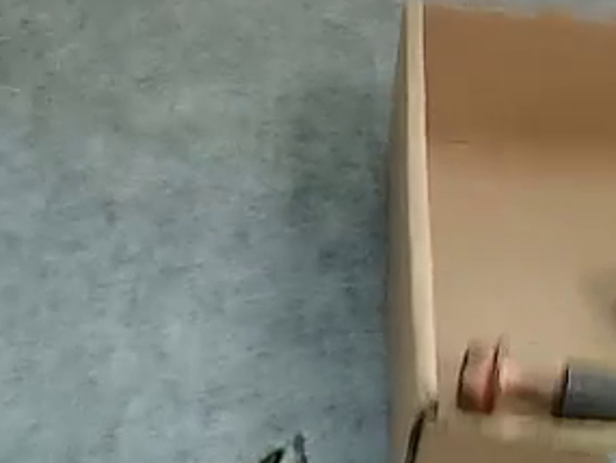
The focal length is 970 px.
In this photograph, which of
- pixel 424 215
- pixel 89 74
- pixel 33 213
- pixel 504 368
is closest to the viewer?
pixel 424 215

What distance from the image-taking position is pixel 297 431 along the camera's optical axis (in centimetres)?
24.1

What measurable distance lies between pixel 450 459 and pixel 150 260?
4.93 inches

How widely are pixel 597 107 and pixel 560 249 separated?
0.055 meters

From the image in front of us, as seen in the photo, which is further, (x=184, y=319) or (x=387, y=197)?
(x=387, y=197)

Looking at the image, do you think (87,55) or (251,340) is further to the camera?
(87,55)

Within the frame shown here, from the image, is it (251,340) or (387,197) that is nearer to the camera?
(251,340)

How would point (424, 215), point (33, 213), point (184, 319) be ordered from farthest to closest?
point (33, 213), point (184, 319), point (424, 215)

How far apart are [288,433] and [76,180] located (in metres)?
0.119

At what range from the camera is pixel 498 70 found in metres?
0.308

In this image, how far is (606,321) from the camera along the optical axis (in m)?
0.268

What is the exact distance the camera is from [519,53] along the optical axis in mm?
304

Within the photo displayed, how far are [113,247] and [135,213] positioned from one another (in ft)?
0.053

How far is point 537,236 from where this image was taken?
0.294m

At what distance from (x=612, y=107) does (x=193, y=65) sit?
150mm

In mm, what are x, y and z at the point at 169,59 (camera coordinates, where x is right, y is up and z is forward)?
(-50, 62, 367)

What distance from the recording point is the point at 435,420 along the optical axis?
0.186 metres

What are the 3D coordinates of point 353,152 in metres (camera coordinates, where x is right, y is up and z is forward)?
(0.015, 0.026, 0.328)

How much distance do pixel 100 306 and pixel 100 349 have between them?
1.6 cm

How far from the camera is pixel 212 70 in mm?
362

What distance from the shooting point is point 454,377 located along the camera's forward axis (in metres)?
0.252

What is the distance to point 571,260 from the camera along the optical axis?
11.29 inches

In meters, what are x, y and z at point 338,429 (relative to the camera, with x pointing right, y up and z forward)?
(0.008, -0.050, 0.242)
